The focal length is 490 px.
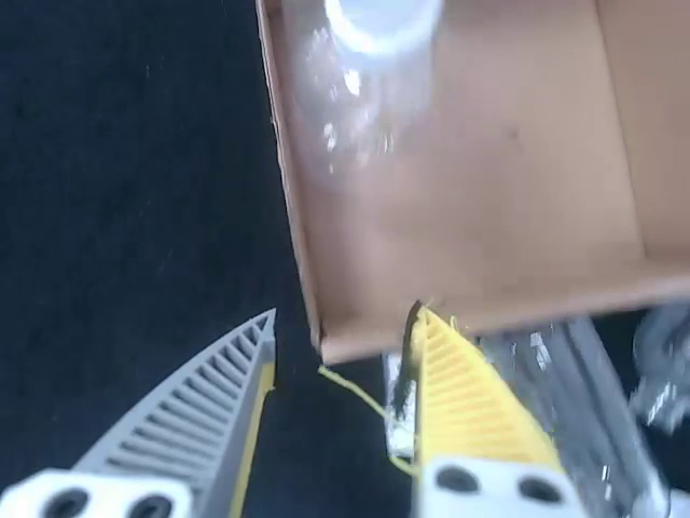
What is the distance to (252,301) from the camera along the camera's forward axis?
215 mm

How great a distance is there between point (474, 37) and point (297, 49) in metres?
0.082

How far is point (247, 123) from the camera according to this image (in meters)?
0.220

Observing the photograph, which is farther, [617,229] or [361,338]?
[617,229]

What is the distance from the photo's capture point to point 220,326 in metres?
0.214

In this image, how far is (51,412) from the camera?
20.8cm

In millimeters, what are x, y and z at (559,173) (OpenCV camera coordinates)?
(103, -36, 224)

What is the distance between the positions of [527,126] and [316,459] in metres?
0.176

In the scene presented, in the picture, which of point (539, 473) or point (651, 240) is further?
point (651, 240)

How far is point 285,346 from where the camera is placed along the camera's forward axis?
0.214 m

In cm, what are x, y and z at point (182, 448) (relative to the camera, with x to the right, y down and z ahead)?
(-2.6, 3.4, 8.5)

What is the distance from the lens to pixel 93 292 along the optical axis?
212 millimetres

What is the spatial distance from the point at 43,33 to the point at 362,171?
0.513 ft

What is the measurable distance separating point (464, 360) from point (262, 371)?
46 millimetres

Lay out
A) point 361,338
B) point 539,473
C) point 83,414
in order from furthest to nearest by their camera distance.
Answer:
point 83,414 > point 361,338 > point 539,473

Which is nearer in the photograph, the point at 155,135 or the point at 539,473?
the point at 539,473

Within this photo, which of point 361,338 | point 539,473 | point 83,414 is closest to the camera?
point 539,473

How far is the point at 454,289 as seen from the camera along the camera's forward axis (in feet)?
0.718

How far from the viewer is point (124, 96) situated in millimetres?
220

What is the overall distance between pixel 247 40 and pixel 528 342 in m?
0.185

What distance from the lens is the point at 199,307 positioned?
21.4 cm

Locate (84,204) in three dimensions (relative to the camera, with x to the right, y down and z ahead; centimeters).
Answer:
(-10.8, -2.1, 21.6)
